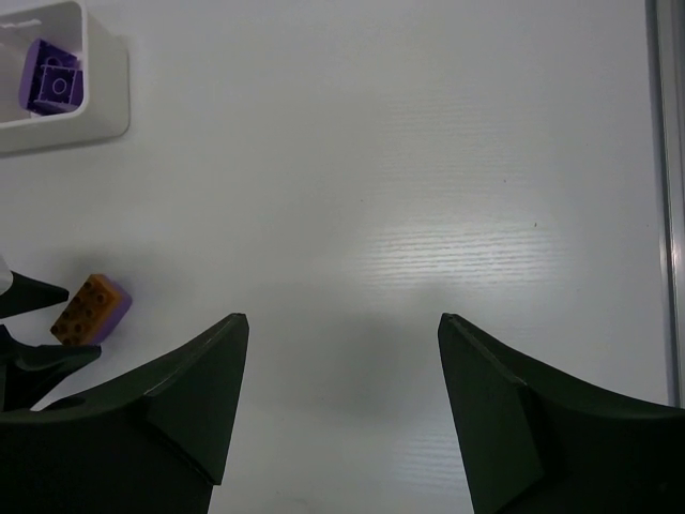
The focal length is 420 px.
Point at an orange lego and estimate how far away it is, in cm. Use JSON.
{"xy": [91, 308], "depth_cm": 34.1}
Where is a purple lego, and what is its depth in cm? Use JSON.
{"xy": [50, 78], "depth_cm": 35.3}
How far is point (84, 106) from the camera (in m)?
0.32
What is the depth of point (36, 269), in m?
0.39
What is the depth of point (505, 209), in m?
0.31
